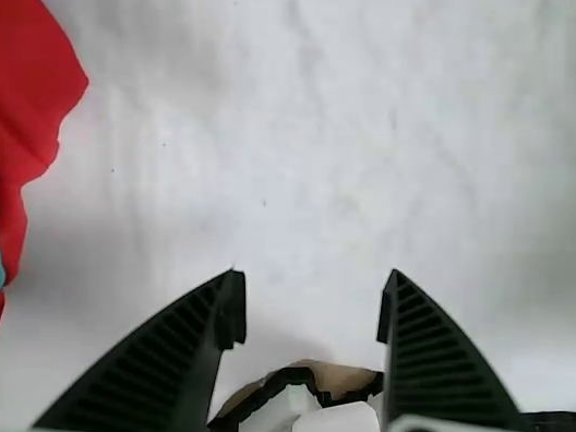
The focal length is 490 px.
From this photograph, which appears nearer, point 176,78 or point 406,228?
point 176,78

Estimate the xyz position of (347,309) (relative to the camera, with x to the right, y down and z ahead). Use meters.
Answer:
(0.027, 0.043, 0.226)

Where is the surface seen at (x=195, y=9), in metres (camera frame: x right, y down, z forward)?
(-0.025, -0.057, 0.134)

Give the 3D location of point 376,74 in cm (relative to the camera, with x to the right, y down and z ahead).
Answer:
(2.7, -4.3, 15.3)

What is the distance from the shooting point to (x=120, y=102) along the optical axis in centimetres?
14.9

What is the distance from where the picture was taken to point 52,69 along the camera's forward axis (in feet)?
0.416

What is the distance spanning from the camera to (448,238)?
203mm

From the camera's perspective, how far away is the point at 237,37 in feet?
0.462

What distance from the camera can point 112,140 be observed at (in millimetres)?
157

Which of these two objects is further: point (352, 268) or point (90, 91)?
point (352, 268)

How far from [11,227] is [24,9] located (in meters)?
0.060

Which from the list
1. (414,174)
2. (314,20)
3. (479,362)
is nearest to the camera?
(479,362)

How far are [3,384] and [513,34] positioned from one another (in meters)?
0.261

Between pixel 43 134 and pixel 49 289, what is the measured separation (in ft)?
0.292

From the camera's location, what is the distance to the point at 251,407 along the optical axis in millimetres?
277

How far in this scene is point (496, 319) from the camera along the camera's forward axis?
0.798ft

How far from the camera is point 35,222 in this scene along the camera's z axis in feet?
0.574

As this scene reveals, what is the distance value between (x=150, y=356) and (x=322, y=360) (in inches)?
6.55

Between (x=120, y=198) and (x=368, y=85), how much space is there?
0.093 m

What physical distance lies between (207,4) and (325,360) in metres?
0.180

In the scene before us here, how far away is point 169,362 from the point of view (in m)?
0.097

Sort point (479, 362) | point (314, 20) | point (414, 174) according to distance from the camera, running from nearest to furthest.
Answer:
1. point (479, 362)
2. point (314, 20)
3. point (414, 174)

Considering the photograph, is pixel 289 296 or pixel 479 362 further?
pixel 289 296
